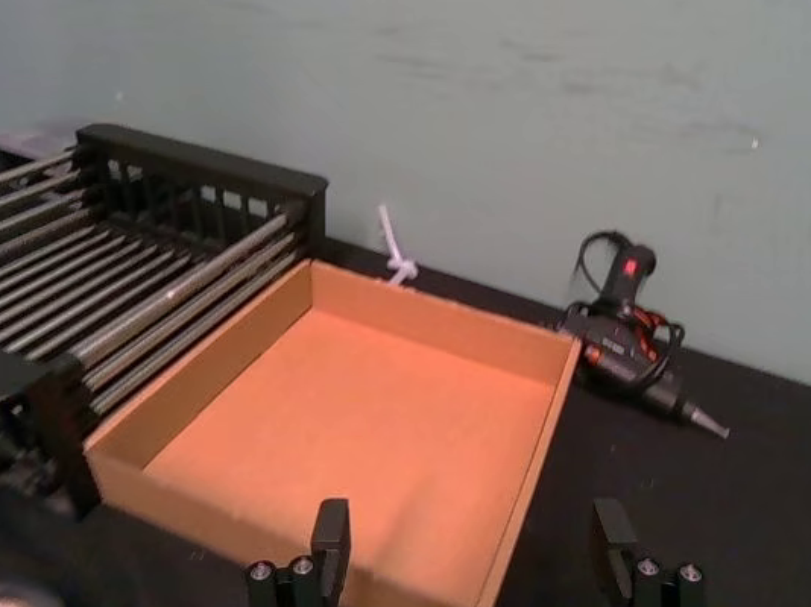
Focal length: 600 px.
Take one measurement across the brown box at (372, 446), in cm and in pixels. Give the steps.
True size ≈ 20.0 cm
Edge pixels: (163, 375), (529, 501)
Size in the image = √((529 - 163)² + (501 - 375)²) = 387 px
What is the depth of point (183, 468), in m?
0.314
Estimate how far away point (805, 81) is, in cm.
35.1
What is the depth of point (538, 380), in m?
0.400
